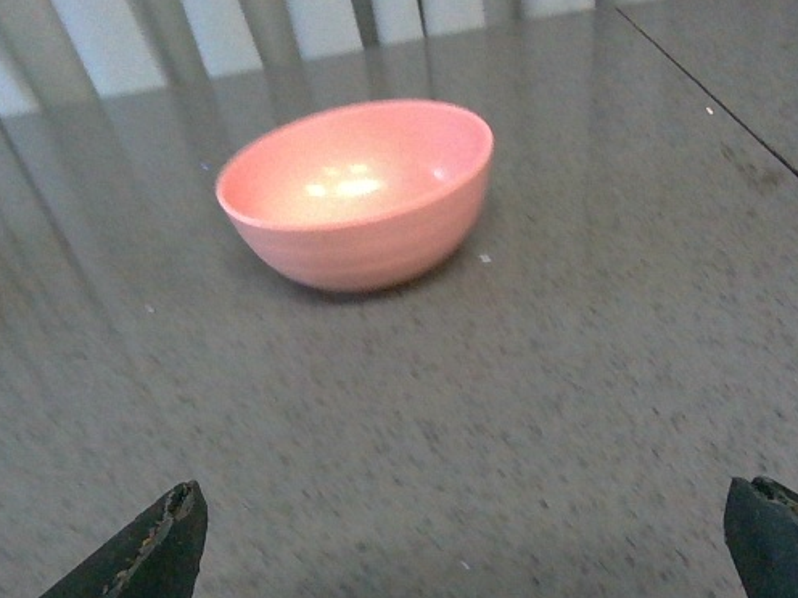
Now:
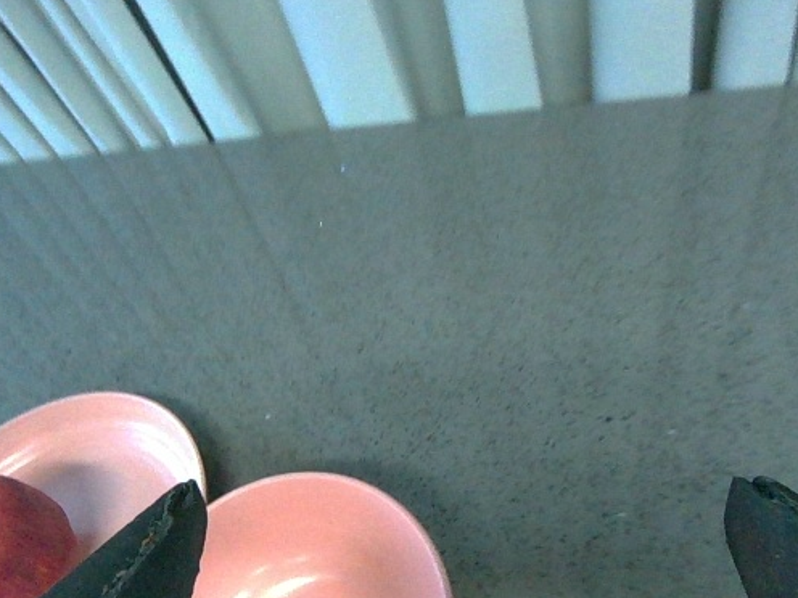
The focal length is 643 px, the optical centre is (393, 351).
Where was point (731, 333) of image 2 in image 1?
hidden
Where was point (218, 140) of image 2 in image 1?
[1, 116]
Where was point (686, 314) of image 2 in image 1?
hidden
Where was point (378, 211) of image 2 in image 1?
[132, 126]
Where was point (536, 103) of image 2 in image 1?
[258, 64]
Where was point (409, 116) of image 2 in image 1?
[163, 82]
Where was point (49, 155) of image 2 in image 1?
out of view
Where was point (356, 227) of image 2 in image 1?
[112, 136]
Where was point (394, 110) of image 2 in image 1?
[151, 77]
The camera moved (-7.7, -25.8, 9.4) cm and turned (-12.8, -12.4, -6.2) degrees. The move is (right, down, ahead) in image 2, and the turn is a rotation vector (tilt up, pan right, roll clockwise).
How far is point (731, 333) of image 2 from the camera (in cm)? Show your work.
Match in image 1: hidden, so can't triangulate
Depth ≈ 33.5 cm
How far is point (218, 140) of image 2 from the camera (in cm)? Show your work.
Match in image 1: (1, 116)
Lens distortion: small
Corrected for the turn = (1, 116) rotated by (12.8, 12.4, 6.2) degrees = (174, -66)
Shift in y = -66 - 140 = -206 px
Pixels from centre = -66 - 351 = -417 px
Depth = (focal length · move down - pixels from centre · move ahead) / shift = (643 · (-25.8) - (-417) · 9.4) / (-206) = (-16589.4 - (-3919.8)) / (-206) = -12669.6 / (-206) = 61.5 cm
